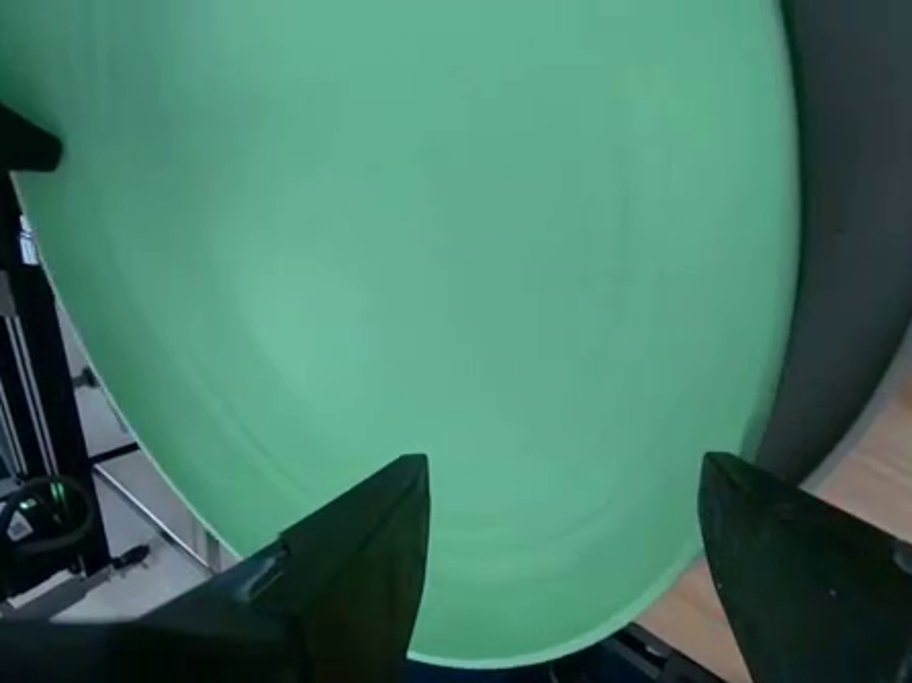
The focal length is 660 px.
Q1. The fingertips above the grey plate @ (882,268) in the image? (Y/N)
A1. N.

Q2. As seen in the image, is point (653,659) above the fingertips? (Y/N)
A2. N.

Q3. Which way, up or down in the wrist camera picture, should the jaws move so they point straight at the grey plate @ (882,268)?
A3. Up.

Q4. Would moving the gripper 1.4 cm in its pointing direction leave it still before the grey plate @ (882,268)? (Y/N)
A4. Y.

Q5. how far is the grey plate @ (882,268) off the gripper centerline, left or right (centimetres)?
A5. 6.6 cm right.

